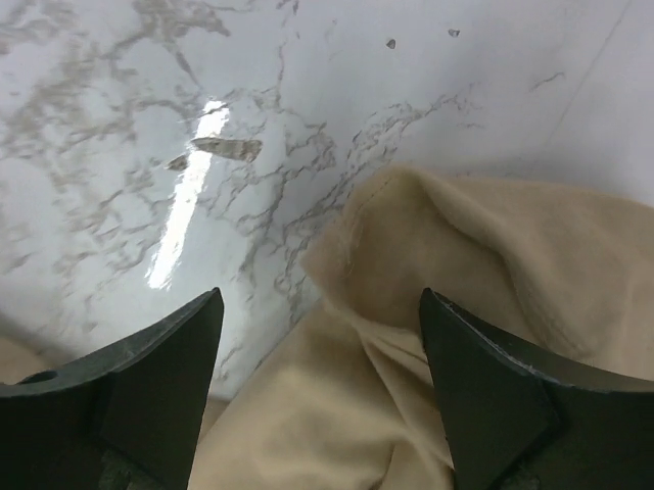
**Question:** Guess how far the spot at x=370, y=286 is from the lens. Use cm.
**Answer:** It's about 15.5 cm away.

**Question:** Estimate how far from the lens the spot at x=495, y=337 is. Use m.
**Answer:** Its depth is about 0.098 m.

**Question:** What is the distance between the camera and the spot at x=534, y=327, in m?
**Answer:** It's 0.142 m away.

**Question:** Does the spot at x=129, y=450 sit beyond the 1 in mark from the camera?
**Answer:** yes

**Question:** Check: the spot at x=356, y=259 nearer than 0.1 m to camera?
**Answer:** no

